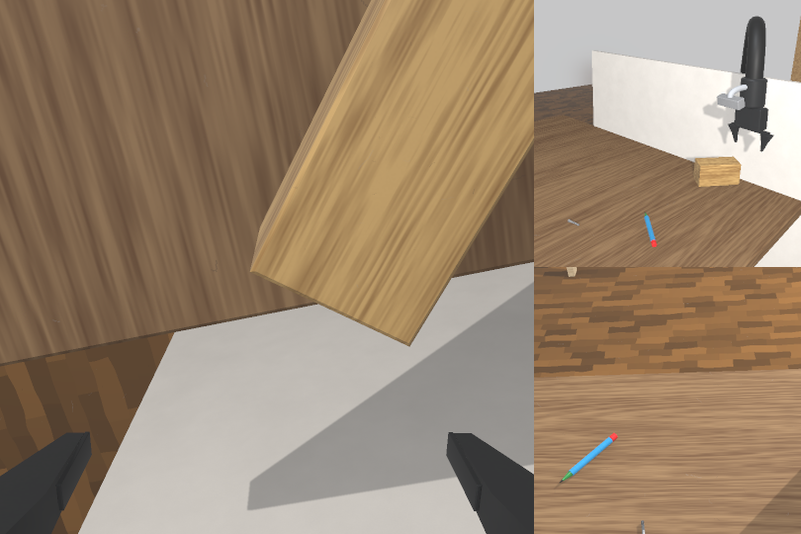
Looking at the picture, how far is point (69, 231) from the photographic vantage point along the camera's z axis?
22.7 centimetres

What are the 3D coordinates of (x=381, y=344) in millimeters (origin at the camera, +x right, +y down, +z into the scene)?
(110, 73, 554)

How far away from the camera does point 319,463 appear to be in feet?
1.316

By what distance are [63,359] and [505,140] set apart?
113.6 centimetres

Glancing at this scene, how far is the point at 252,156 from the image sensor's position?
21.5 centimetres

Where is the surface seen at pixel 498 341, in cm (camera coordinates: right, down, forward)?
(20.1, 6.5, 50.8)

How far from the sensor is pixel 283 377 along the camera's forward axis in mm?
532

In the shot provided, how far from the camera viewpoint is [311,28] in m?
0.202

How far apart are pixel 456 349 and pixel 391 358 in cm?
5.7

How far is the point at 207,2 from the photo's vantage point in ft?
0.659

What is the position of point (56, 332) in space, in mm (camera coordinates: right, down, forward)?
(-86, 27, 240)

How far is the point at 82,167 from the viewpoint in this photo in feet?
0.719

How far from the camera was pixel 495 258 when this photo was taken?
0.732 ft

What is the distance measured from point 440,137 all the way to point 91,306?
15.2 centimetres

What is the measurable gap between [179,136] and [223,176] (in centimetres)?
2.2

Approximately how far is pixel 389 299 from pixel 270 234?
0.039 m

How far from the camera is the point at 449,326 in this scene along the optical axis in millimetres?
556
